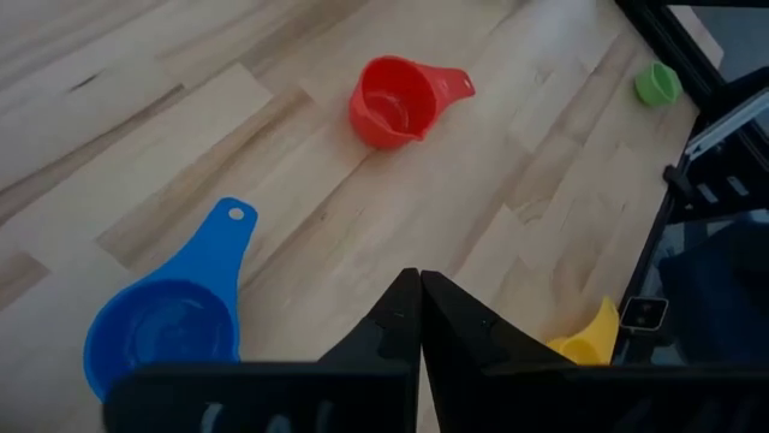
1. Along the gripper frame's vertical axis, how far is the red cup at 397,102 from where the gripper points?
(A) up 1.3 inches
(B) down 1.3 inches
A
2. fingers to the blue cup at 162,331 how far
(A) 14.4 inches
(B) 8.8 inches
B
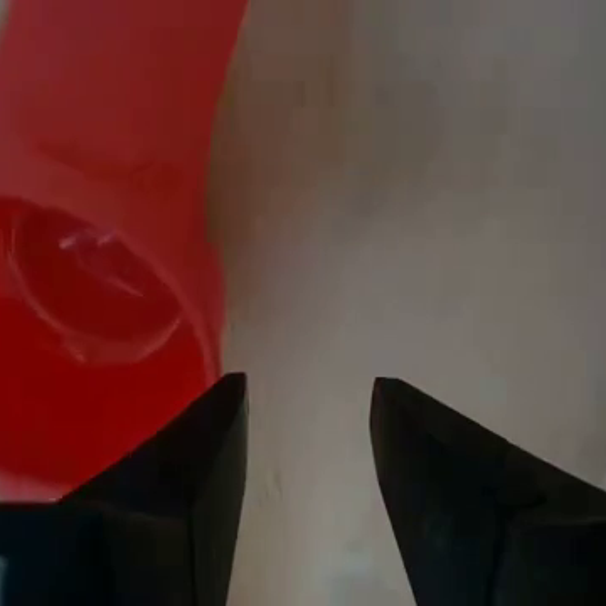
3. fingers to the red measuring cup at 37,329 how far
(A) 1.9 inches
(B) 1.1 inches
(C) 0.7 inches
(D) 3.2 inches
D
